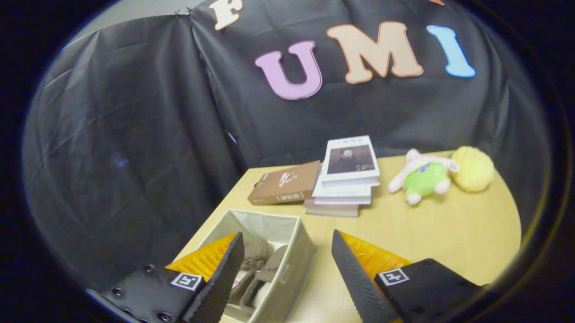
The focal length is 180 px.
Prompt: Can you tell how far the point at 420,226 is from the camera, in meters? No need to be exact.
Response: Around 0.35 meters

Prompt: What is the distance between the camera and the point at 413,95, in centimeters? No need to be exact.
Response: Around 59 centimeters

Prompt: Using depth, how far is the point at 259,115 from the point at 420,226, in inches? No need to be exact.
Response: Around 37 inches

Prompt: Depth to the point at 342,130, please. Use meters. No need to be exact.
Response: Around 0.84 meters

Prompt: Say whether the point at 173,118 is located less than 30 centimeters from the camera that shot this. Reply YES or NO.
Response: NO

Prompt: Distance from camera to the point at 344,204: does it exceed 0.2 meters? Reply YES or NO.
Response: YES

